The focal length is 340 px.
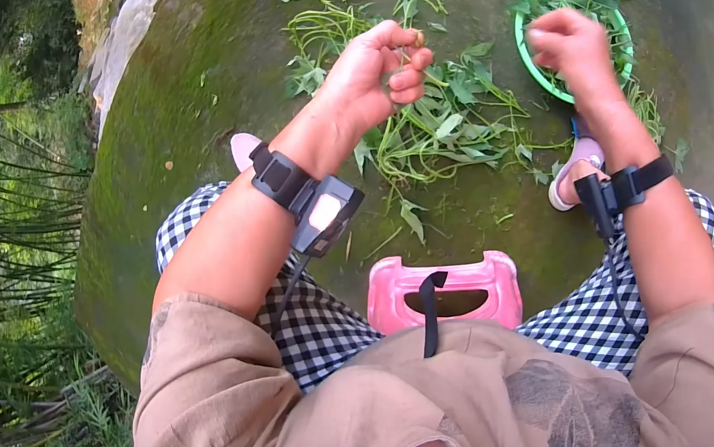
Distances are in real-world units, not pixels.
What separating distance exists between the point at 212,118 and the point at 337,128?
27.08 inches

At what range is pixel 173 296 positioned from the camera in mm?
253

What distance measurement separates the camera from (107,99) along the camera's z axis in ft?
5.280

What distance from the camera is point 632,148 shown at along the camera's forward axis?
0.736ft

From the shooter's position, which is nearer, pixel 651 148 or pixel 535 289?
pixel 651 148

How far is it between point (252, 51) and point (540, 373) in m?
0.878

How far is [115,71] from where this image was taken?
5.083 feet

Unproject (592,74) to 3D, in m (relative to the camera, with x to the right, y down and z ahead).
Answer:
(0.218, -0.137, 0.239)

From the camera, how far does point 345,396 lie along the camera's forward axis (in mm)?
238

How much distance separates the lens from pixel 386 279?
2.453 ft

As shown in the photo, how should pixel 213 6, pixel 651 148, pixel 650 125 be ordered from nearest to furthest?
1. pixel 651 148
2. pixel 650 125
3. pixel 213 6

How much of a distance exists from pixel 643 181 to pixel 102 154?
4.781 feet

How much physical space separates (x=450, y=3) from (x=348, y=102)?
0.565 meters

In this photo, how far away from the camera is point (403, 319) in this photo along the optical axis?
1.939 feet

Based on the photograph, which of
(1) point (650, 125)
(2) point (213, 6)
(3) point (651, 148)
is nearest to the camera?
(3) point (651, 148)

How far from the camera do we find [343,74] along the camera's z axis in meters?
0.283

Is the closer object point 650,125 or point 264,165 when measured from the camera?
point 264,165

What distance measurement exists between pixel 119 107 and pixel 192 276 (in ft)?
3.388

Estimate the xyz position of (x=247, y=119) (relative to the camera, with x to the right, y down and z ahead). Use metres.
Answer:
(-0.288, -0.263, 0.821)

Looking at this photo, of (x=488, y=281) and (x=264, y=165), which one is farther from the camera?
(x=488, y=281)

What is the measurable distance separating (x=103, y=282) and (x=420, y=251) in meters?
1.373

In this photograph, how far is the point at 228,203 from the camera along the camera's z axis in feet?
0.894

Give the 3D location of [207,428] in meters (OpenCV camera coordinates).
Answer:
(-0.091, 0.122, 0.161)
